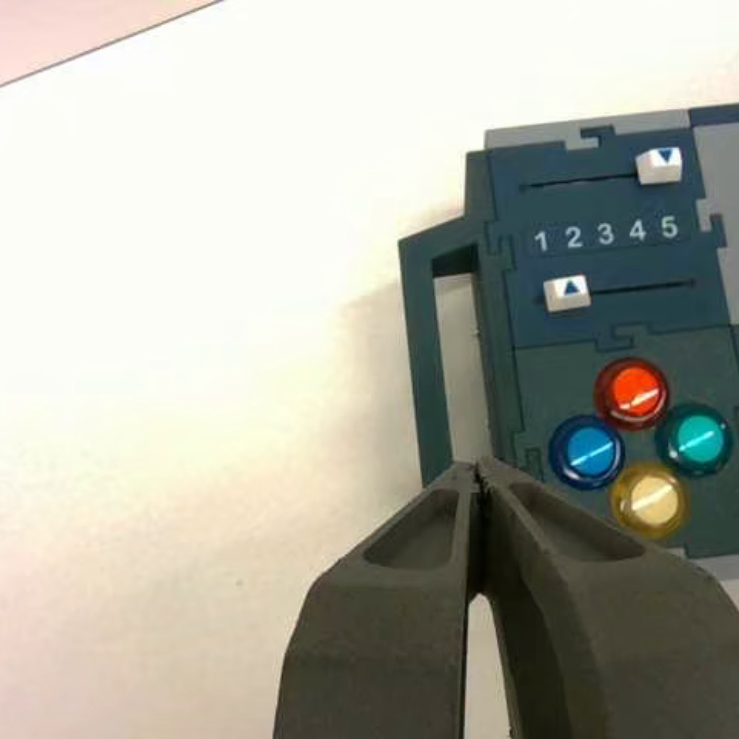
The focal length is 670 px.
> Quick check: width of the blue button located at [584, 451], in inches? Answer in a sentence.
Measured across, the blue button located at [584, 451] comes to 1.2 in.
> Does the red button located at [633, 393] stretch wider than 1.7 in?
no
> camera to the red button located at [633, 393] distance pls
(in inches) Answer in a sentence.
Looking through the camera, the red button located at [633, 393] is about 11.3 in away.
